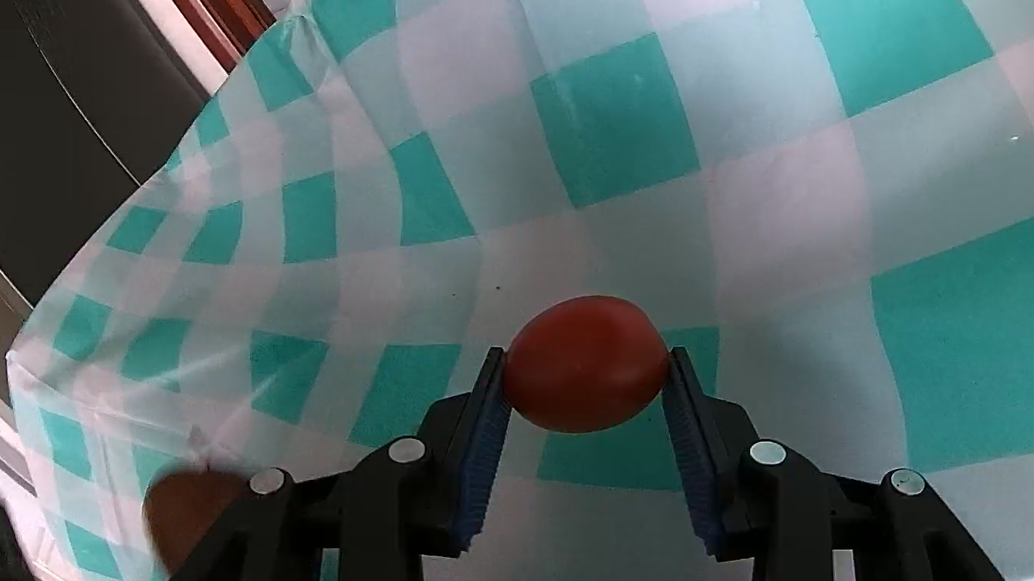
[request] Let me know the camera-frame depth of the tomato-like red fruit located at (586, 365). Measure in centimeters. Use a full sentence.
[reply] In camera coordinates, the tomato-like red fruit located at (586, 365) has a depth of 10.4 centimeters.
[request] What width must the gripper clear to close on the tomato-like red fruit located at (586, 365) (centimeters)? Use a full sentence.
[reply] The breadth of the tomato-like red fruit located at (586, 365) is about 3.9 centimeters.
